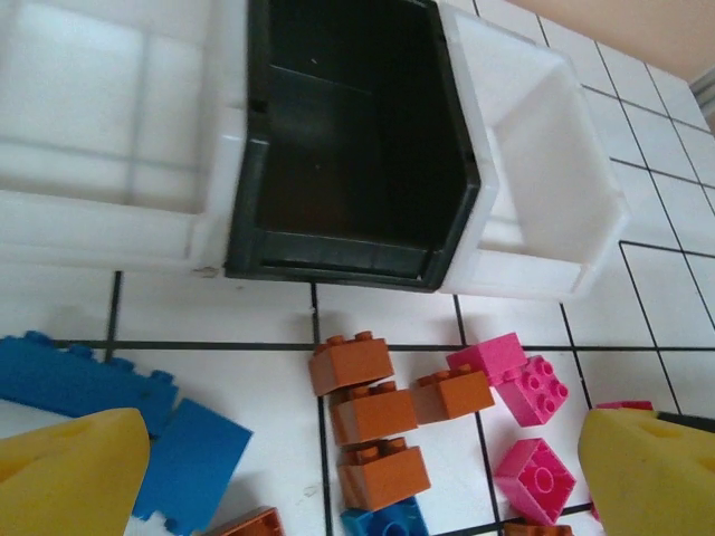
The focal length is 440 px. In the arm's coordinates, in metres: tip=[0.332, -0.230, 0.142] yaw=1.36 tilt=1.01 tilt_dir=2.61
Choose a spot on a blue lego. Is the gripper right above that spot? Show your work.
Blue lego: at (197, 452)
Going straight down, the gripper lands at: (246, 459)
Offset right in the image ≈ -0.019 m
Offset up in the image ≈ 0.002 m
Image right, in the arm's axes = (cos(yaw), sin(yaw)) = (cos(1.36), sin(1.36)) = (0.209, 0.978)
Image up, in the arm's axes = (-sin(yaw), cos(yaw)) = (-0.978, 0.209)
Move = offset right × image right + offset up × image up = -0.019 × (0.209, 0.978) + 0.002 × (-0.978, 0.209) = (-0.006, -0.018) m
New position = tip + move = (0.332, -0.230) + (-0.006, -0.018) = (0.326, -0.248) m
Distance to move = √((-0.006)² + (-0.018)²) = 0.019 m
Lined up (within 0.02 m)? 0.019 < 0.02, so yes
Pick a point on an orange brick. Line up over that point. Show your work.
Orange brick: at (383, 474)
Going straight down, the gripper lands at: (246, 459)
Offset right in the image ≈ 0.062 m
Offset up in the image ≈ -0.003 m
Image right, in the arm's axes = (cos(yaw), sin(yaw)) = (cos(1.36), sin(1.36)) = (0.209, 0.978)
Image up, in the arm's axes = (-sin(yaw), cos(yaw)) = (-0.978, 0.209)
Move = offset right × image right + offset up × image up = 0.062 × (0.209, 0.978) + (-0.003) × (-0.978, 0.209) = (0.016, 0.060) m
New position = tip + move = (0.332, -0.230) + (0.016, 0.060) = (0.348, -0.170) m
Distance to move = √(0.016² + 0.060²) = 0.062 m
Lined up already (within 0.02 m)? 0.062 ≥ 0.02, so no
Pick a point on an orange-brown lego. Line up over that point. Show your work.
Orange-brown lego: at (359, 362)
Going straight down, the gripper lands at: (246, 459)
Offset right in the image ≈ 0.050 m
Offset up in the image ≈ 0.045 m
Image right, in the arm's axes = (cos(yaw), sin(yaw)) = (cos(1.36), sin(1.36)) = (0.209, 0.978)
Image up, in the arm's axes = (-sin(yaw), cos(yaw)) = (-0.978, 0.209)
Move = offset right × image right + offset up × image up = 0.050 × (0.209, 0.978) + 0.045 × (-0.978, 0.209) = (-0.034, 0.058) m
New position = tip + move = (0.332, -0.230) + (-0.034, 0.058) = (0.298, -0.172) m
Distance to move = √((-0.034)² + 0.058²) = 0.067 m
Lined up already (within 0.02 m)? 0.067 ≥ 0.02, so no
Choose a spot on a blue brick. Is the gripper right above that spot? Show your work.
Blue brick: at (398, 519)
Going straight down, the gripper lands at: (246, 459)
Offset right in the image ≈ 0.075 m
Offset up in the image ≈ -0.023 m
Image right, in the arm's axes = (cos(yaw), sin(yaw)) = (cos(1.36), sin(1.36)) = (0.209, 0.978)
Image up, in the arm's axes = (-sin(yaw), cos(yaw)) = (-0.978, 0.209)
Move = offset right × image right + offset up × image up = 0.075 × (0.209, 0.978) + (-0.023) × (-0.978, 0.209) = (0.038, 0.069) m
New position = tip + move = (0.332, -0.230) + (0.038, 0.069) = (0.370, -0.161) m
Distance to move = √(0.038² + 0.069²) = 0.079 m
Lined up (within 0.02 m)? 0.079 ≥ 0.02, so no
